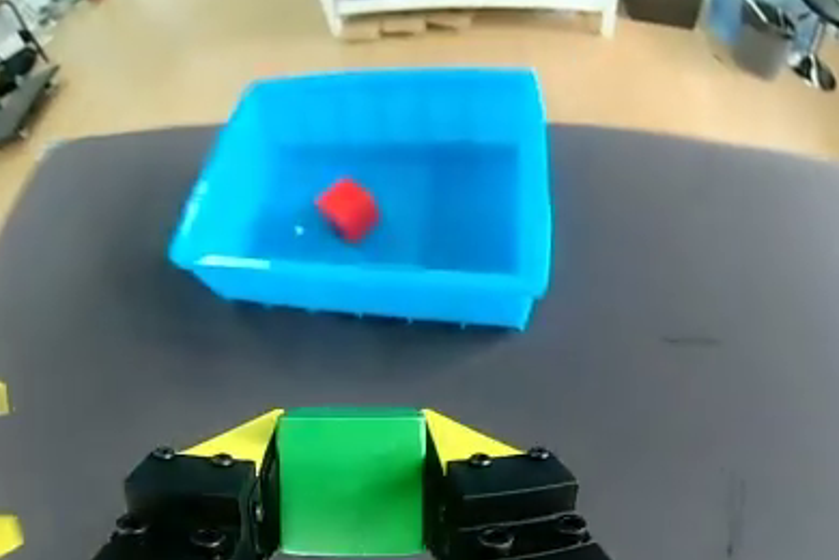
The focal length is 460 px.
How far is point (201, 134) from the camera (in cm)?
44.2
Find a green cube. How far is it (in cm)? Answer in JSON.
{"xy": [349, 483], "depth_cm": 9.4}
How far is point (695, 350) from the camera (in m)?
0.234
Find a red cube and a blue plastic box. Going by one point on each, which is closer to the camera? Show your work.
Red cube: at (345, 210), depth ~ 30.9 cm
Blue plastic box: at (349, 287), depth ~ 25.4 cm
Compare the depths: 25.4 < 30.9
Closer to the camera: blue plastic box
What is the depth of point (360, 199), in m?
0.310
